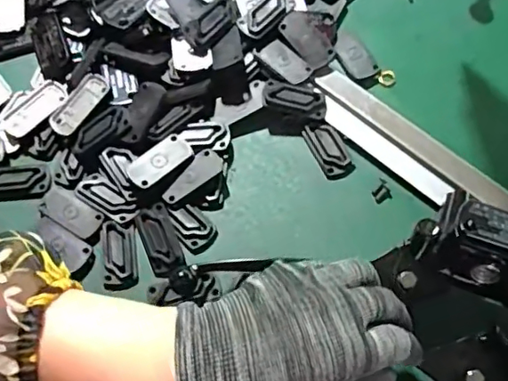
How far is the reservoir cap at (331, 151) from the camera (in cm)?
41.1
